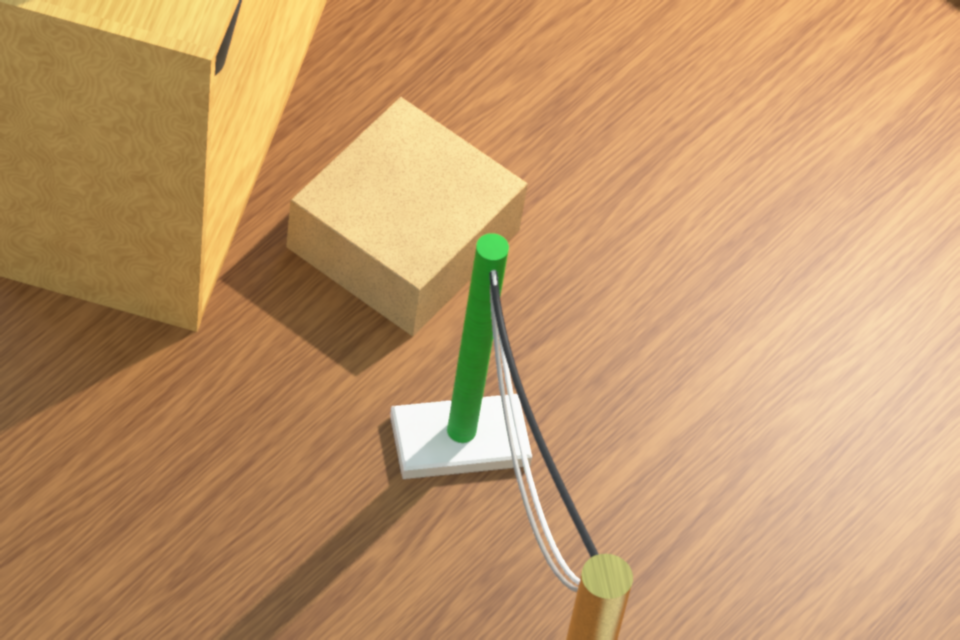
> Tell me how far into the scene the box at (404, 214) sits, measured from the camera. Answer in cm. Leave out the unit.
254
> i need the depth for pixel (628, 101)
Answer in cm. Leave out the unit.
269
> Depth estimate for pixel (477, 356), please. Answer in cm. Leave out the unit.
239
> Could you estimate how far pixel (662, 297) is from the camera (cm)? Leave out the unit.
259
